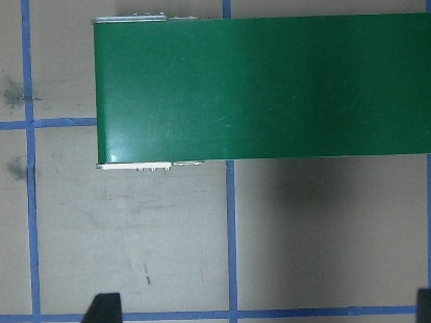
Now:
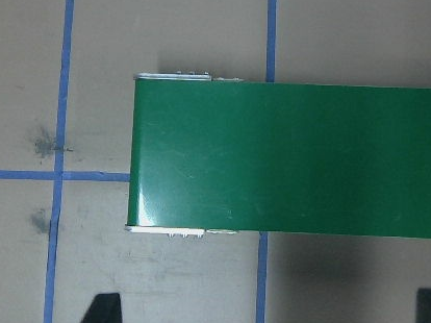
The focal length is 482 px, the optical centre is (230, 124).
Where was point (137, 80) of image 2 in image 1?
[95, 25]
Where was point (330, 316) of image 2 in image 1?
[296, 234]
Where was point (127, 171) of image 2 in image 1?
[94, 114]
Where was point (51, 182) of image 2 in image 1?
[23, 131]
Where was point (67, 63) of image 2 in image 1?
[27, 13]
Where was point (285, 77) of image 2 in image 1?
[242, 13]
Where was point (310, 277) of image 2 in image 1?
[276, 201]
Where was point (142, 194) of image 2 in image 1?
[109, 133]
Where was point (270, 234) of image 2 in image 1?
[237, 164]
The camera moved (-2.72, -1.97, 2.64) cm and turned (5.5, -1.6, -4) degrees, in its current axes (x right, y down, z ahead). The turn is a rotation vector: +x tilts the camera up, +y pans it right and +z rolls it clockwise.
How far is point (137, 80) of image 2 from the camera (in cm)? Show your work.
Same point in image 1: (95, 25)
Lens distortion: small
Corrected for the turn = (95, 25) rotated by (-5.5, 1.6, 4) degrees = (117, 64)
Parallax in x = 117 − 137 = -20 px
Pixels from centre = 117 − 230 = -113 px
Depth = (focal length × move right − pixels from centre × move ahead) ÷ parallax = (482 × (-2.72) − (-113) × 2.64) ÷ (-20) = (-1311.04 − (-298.32)) ÷ (-20) = -1012.72 ÷ (-20) = 50.6 cm
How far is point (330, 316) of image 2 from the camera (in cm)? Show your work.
Same point in image 1: (296, 234)
Lens distortion: small
Corrected for the turn = (296, 234) rotated by (-5.5, 1.6, 4) degrees = (302, 289)
Parallax in x = 302 − 330 = -28 px
Pixels from centre = 302 − 230 = 72 px
Depth = (focal length × move right − pixels from centre × move ahead) ÷ parallax = (482 × (-2.72) − 72 × 2.64) ÷ (-28) = (-1311.04 − 190.08) ÷ (-28) = -1501.12 ÷ (-28) = 53.6 cm
